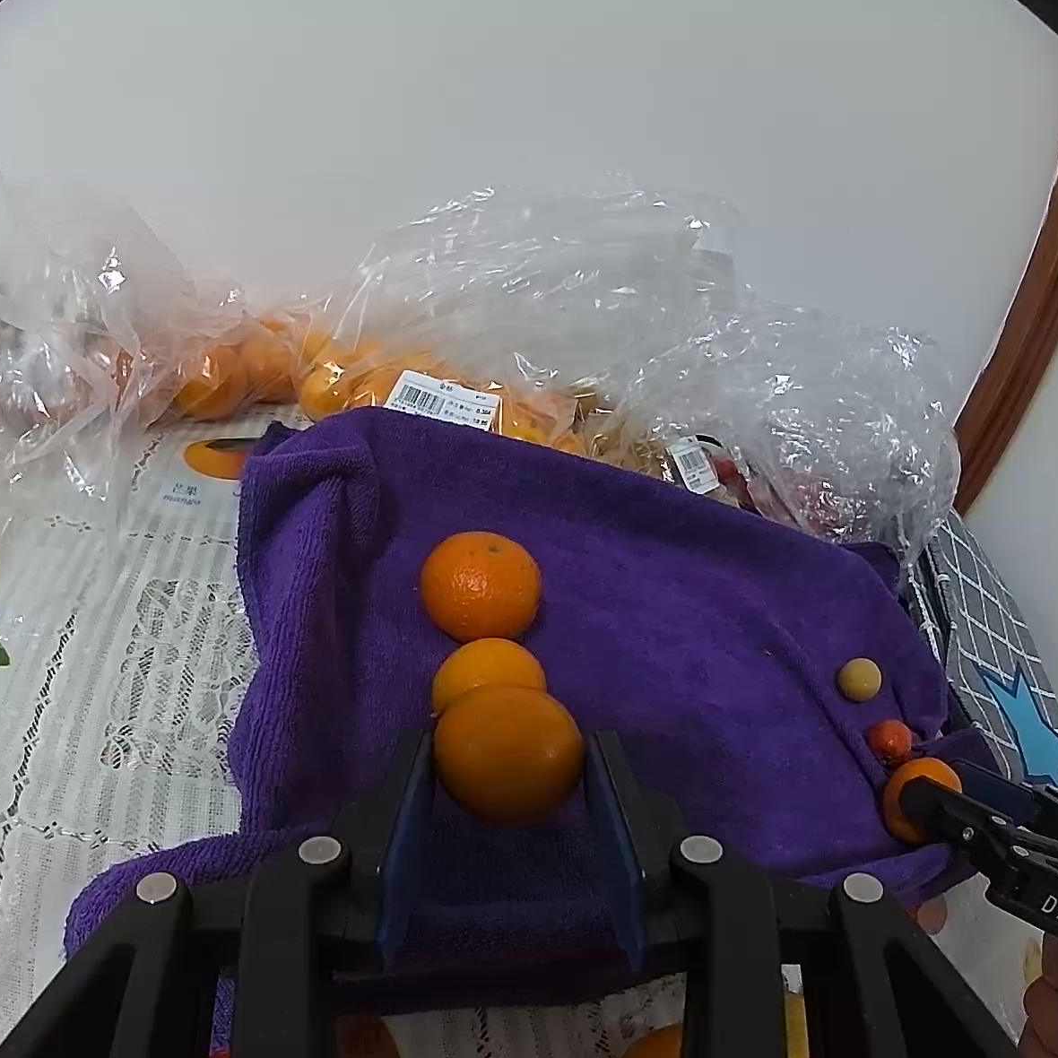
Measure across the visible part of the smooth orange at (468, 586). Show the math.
True span ≈ 4.0 cm
Opposite edges: (420, 586), (540, 586)
Span in the image = 540 - 420 = 120 px
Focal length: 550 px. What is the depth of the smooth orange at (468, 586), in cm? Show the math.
Distance from the camera = focal length × true span / span in the image = 550 × 4.0 / 120 = 18.3 cm
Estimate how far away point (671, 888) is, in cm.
7.3
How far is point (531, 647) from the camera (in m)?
0.200
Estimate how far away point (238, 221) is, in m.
0.262
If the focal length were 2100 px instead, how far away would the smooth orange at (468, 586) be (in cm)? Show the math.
Distance from the camera = focal length × true span / span in the image = 2100 × 4.0 / 120 = 70.0 cm
